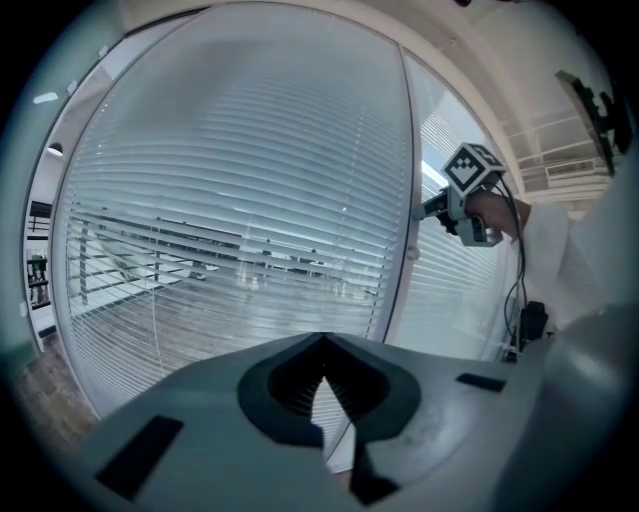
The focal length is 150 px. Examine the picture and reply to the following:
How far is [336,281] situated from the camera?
30.0 cm

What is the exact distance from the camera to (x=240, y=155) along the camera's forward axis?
235 mm

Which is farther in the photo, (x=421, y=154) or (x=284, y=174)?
(x=421, y=154)

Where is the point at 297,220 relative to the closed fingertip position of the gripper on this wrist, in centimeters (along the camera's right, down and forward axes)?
(-5.2, -12.1, 16.4)

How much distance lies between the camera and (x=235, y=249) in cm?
24.5

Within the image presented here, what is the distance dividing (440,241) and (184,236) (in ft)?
2.08

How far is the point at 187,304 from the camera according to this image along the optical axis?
0.22 m

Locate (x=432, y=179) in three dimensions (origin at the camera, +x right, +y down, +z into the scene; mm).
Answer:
(340, -235, 366)

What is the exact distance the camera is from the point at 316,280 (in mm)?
288

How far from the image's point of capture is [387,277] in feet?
1.09

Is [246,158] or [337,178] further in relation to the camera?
[337,178]

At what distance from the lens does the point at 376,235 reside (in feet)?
1.06

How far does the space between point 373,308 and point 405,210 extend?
9.75 inches

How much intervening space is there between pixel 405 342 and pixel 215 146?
664 mm

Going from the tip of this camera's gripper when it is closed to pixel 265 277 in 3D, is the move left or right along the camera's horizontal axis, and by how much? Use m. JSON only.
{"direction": "left", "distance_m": 0.108}

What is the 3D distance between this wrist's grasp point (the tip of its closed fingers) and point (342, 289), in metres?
0.20

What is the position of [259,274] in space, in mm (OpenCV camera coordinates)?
(-111, 32, 258)

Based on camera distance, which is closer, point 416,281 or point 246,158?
point 246,158

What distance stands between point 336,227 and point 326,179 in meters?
0.10

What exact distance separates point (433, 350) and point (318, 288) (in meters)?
0.52

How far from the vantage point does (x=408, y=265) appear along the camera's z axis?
32.6 centimetres

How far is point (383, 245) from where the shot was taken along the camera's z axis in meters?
0.33

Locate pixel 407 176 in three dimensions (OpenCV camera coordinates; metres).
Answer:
(0.225, -0.208, 0.331)

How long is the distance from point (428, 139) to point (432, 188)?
0.627 ft

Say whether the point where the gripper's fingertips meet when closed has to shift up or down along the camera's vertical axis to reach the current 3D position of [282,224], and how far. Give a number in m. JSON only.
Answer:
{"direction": "up", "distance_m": 0.112}
